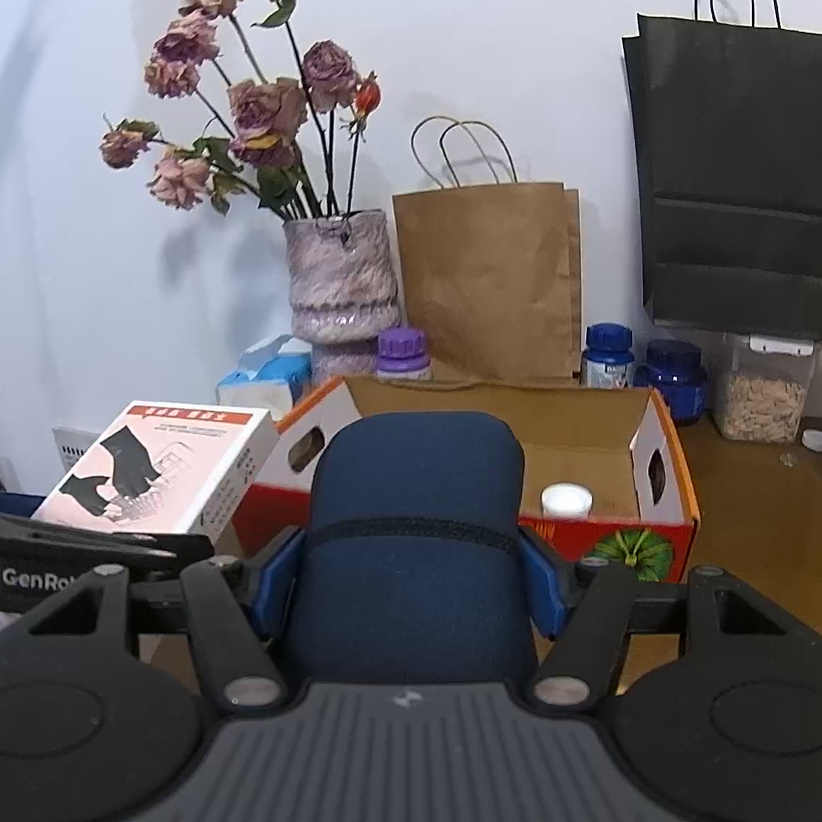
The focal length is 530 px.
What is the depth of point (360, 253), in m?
0.568
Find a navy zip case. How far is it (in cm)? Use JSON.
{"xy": [415, 489], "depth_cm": 12.4}
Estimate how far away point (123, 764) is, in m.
0.039
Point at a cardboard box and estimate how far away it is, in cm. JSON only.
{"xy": [550, 411], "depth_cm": 50.7}
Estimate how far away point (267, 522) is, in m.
0.368
